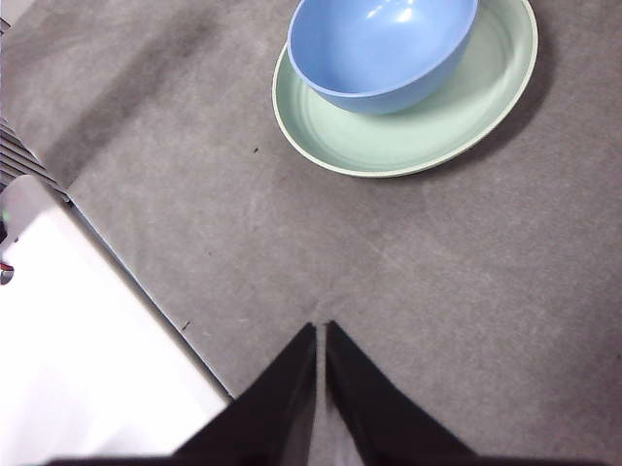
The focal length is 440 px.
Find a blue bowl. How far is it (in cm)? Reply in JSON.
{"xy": [372, 55], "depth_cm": 35.9}
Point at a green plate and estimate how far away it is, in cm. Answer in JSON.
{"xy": [413, 140], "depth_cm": 32.4}
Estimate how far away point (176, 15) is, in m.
0.48
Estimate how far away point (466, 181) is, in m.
0.30
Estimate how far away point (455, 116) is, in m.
0.32
